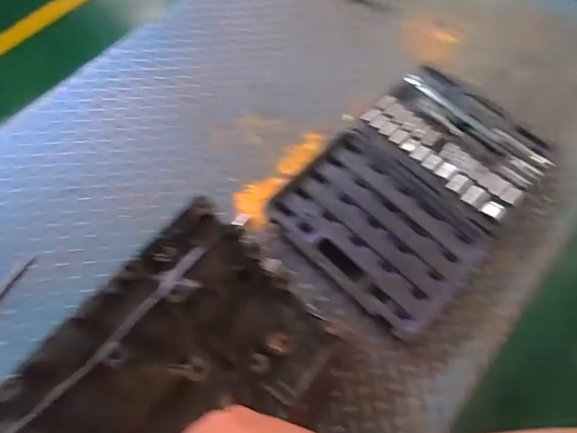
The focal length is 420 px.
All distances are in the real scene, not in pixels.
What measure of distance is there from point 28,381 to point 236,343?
229mm

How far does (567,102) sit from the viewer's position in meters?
0.935

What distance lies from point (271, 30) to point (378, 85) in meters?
0.346

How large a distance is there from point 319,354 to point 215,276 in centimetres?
17.5

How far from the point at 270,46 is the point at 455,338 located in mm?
872

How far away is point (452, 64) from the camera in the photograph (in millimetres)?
1106

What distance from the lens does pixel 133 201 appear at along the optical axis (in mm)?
899

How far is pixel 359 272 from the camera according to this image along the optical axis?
78.6cm

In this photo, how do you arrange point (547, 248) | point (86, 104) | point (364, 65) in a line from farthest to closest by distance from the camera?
point (364, 65), point (86, 104), point (547, 248)

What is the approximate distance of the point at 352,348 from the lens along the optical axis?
745 millimetres

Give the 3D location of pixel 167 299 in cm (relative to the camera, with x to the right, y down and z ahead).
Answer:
(-14.3, 9.8, 49.4)

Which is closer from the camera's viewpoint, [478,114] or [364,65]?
[478,114]

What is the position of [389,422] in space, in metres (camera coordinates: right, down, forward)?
(0.174, 0.354, 0.717)

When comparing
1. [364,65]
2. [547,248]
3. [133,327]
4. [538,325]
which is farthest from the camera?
[538,325]

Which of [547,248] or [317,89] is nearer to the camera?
[547,248]

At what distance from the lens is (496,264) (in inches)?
31.68

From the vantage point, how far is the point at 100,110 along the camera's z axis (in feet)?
3.156

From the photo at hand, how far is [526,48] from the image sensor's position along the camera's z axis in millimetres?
981

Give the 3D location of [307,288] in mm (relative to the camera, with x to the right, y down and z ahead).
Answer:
(36, 135, 786)

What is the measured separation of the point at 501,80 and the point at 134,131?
2.953 ft

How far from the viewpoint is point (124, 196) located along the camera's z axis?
89.8 centimetres

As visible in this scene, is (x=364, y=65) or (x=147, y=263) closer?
(x=147, y=263)

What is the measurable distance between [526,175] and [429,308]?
346 millimetres
